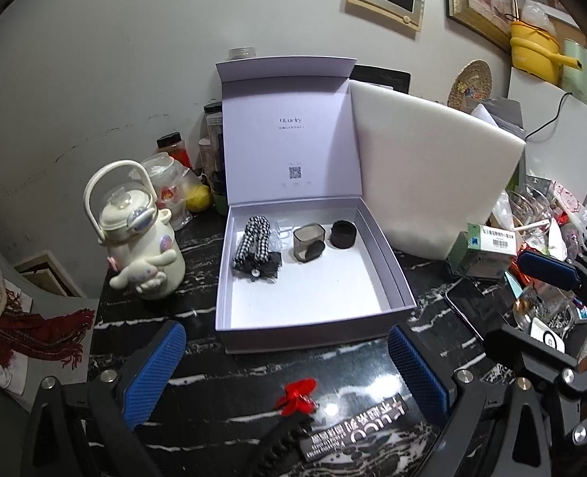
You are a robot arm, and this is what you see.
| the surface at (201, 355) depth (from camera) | 0.259 m. |
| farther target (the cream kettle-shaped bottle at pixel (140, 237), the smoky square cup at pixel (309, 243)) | The smoky square cup. |
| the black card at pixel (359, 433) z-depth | 0.177 m. |
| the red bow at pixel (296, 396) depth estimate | 0.204 m. |
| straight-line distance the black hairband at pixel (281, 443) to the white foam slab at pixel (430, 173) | 0.368 m. |
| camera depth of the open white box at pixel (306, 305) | 0.312 m. |
